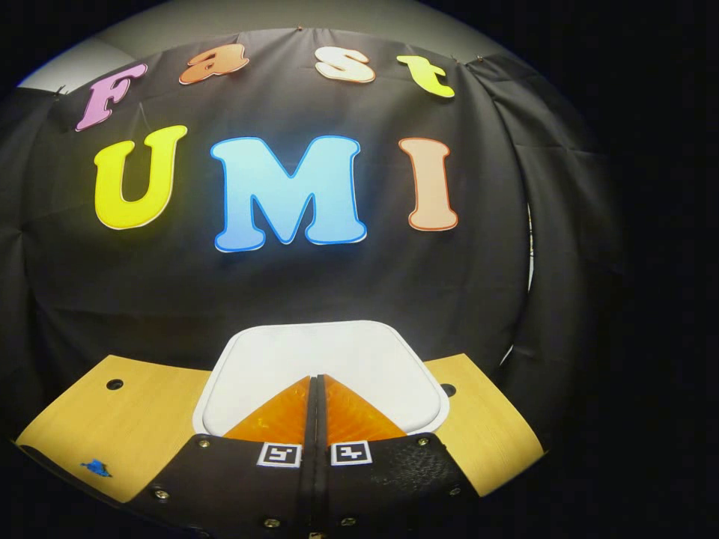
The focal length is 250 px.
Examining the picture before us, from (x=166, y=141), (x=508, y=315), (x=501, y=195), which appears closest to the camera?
(x=166, y=141)

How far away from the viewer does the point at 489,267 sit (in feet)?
2.21

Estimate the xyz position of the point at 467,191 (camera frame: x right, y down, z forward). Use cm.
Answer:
(32.3, -25.4, 61.0)

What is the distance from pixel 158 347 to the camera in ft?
1.49

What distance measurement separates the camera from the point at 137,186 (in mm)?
356

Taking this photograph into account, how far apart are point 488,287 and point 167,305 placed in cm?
92.9

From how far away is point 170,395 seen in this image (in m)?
0.33

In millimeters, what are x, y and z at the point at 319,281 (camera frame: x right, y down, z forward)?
(-94, 33, 554)

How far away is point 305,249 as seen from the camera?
52.6cm

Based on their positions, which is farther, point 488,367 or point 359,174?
point 488,367

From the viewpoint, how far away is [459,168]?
58.9cm

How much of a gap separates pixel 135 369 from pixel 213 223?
501mm

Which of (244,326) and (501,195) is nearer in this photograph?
(244,326)

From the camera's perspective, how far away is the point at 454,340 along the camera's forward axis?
733mm

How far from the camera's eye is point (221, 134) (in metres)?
0.40

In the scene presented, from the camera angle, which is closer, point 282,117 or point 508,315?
point 282,117

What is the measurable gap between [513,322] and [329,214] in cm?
74.8

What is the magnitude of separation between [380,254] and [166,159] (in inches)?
23.84

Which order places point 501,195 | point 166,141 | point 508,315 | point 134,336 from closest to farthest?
point 166,141, point 134,336, point 501,195, point 508,315

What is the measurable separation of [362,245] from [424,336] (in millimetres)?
377

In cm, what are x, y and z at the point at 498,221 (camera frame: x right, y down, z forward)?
(44.4, -16.8, 64.6)

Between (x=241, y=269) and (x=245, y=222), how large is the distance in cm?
12.3

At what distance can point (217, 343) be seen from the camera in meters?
0.51
